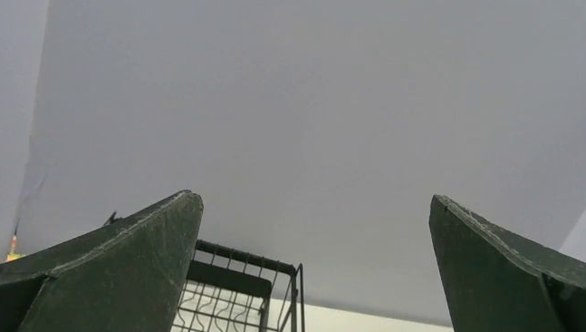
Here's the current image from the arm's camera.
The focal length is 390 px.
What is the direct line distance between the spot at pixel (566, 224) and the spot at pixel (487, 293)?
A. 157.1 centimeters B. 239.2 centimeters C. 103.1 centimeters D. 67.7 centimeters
C

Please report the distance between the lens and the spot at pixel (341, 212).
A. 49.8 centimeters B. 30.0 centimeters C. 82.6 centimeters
C

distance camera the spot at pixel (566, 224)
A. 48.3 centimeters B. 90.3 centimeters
B

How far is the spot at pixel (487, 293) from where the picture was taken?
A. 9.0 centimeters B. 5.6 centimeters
A

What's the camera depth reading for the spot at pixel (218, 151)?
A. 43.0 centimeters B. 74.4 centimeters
B

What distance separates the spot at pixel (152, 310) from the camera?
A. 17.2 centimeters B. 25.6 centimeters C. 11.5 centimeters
C

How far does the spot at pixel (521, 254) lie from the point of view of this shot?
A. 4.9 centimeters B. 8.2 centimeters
B

